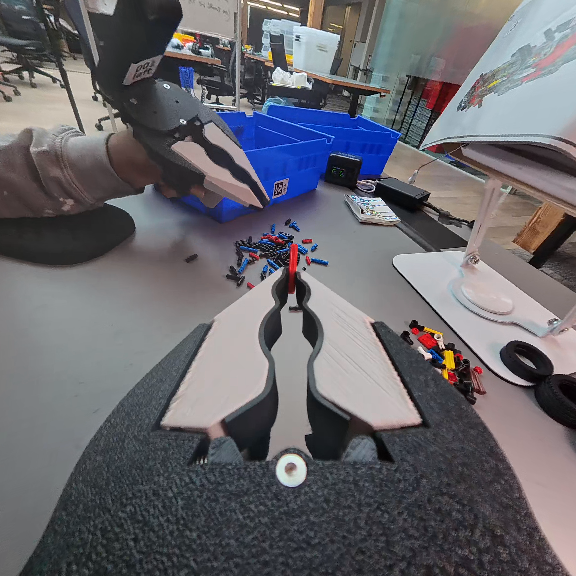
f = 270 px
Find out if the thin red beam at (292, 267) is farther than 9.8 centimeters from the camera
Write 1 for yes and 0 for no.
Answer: 1
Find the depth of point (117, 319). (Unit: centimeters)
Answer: around 25.7 centimeters
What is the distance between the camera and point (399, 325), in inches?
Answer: around 11.7 inches
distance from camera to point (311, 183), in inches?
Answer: around 21.8 inches
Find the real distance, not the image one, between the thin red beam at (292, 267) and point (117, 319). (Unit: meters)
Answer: around 0.204 meters
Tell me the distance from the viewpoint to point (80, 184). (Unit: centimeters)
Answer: around 32.1 centimeters
